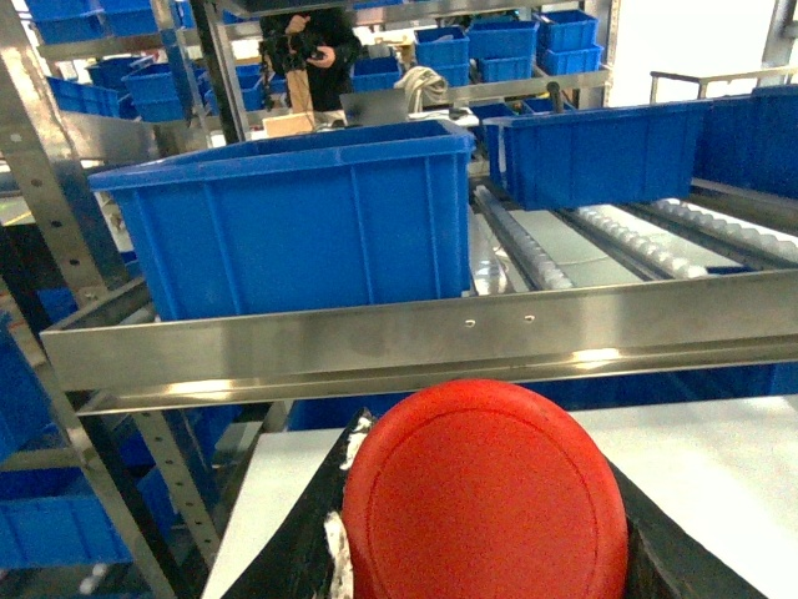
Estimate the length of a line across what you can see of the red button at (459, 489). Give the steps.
Physical size ≈ 3.7 cm
Edge pixels: (344, 489), (619, 489)
Size in pixels = 619 - 344 = 275 px
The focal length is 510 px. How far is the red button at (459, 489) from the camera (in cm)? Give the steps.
Distance = focal length × physical size / size in pixels = 510 × 3.7 / 275 = 6.9 cm
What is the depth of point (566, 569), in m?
0.08
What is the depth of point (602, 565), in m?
0.07
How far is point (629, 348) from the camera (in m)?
0.51
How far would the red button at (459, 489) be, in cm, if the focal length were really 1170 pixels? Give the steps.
Distance = focal length × physical size / size in pixels = 1170 × 3.7 / 275 = 15.7 cm
